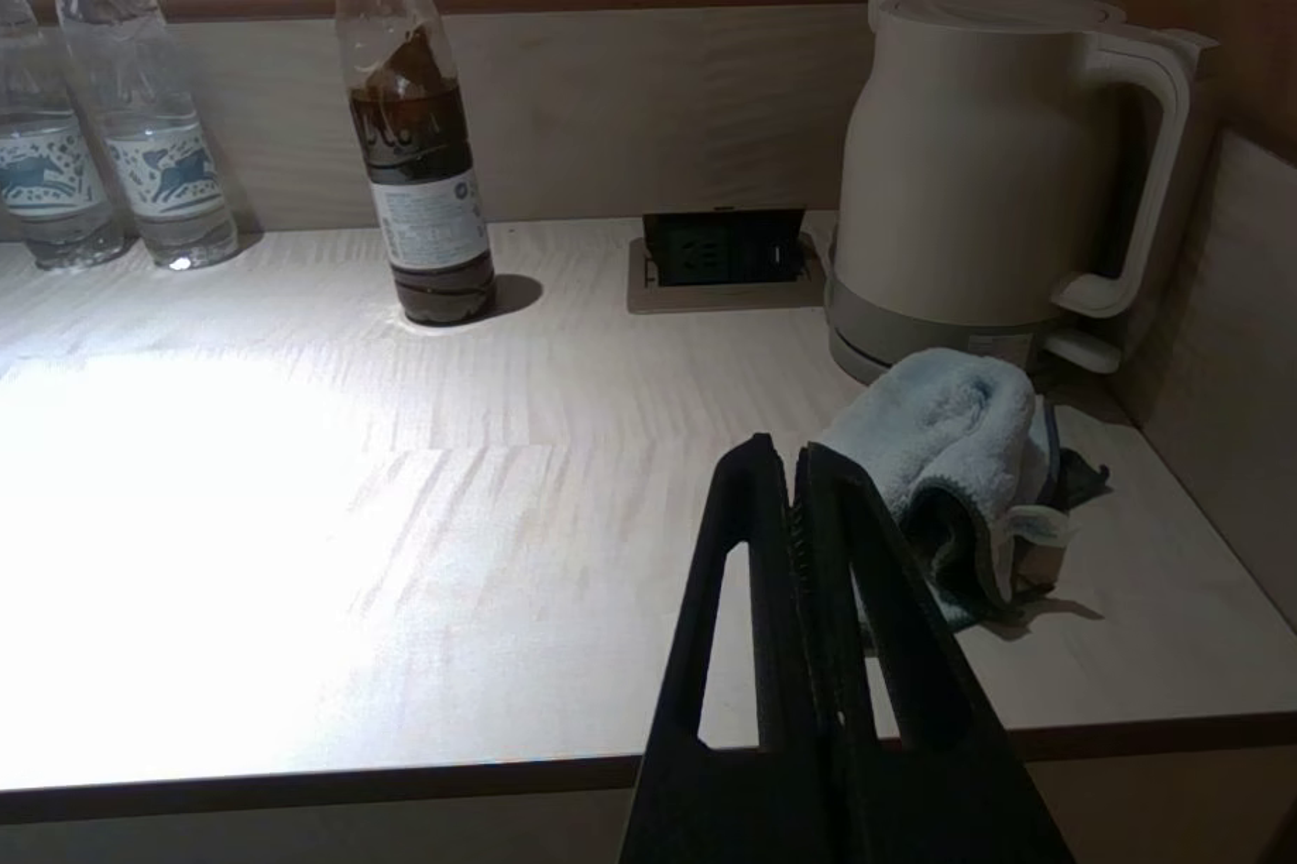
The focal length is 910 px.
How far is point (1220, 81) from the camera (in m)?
0.381
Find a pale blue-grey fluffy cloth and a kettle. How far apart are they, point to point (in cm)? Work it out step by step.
Pale blue-grey fluffy cloth: at (943, 428), depth: about 37.6 cm
Kettle: at (987, 117), depth: about 41.2 cm
Offset across the image: about 14.8 cm
Depth offset = 41.2 - 37.6 = 3.6 cm
Total distance = sqrt(offset across the image^2 + depth offset^2) = sqrt(14.8^2 + 3.6^2) = 15.2 cm
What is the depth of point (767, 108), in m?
0.678
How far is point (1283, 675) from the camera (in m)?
0.344
